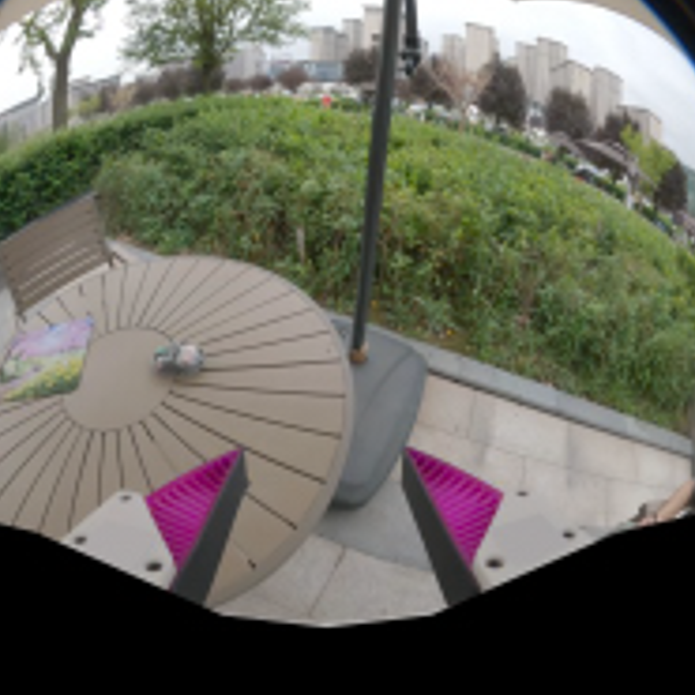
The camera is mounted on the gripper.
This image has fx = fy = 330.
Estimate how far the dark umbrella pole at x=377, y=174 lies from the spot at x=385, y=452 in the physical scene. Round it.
~99 centimeters
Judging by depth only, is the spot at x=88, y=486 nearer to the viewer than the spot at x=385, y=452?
yes
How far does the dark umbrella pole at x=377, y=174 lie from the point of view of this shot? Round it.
Close to 87 centimeters.
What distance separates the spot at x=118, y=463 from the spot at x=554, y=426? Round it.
roughly 196 centimeters
